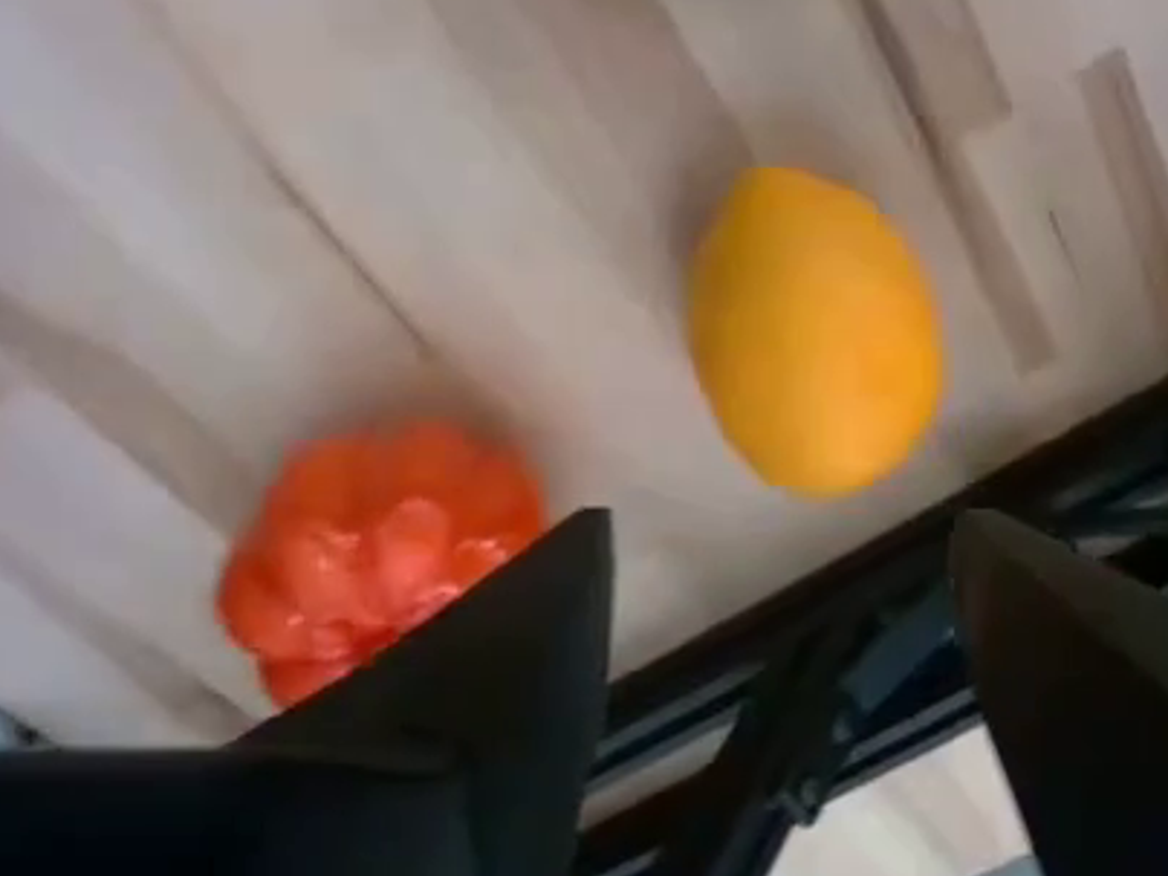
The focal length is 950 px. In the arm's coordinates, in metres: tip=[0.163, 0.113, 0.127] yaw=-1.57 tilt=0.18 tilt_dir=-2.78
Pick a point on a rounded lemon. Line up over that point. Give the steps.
Rounded lemon: at (808, 328)
Going straight down, the gripper lands at: (739, 239)
Gap right in the picture ≈ 0.012 m
Gap up in the picture ≈ -0.013 m
Picture right, in the arm's axes = (cos(yaw), sin(yaw)) = (cos(-1.57), sin(-1.57)) = (0.001, -1.000)
Picture up, in the arm's axes = (-sin(yaw), cos(yaw)) = (1.000, 0.001)
Move = gap right × picture right + gap up × picture up = 0.012 × (0.001, -1.000) + (-0.013) × (1.000, 0.001) = (-0.013, -0.012) m
New position = tip + move = (0.163, 0.113) + (-0.013, -0.012) = (0.150, 0.101) m
Length of the move = √((-0.013)² + (-0.012)²) = 0.018 m
Already lined up (within 0.02 m)? 0.018 < 0.02, so yes
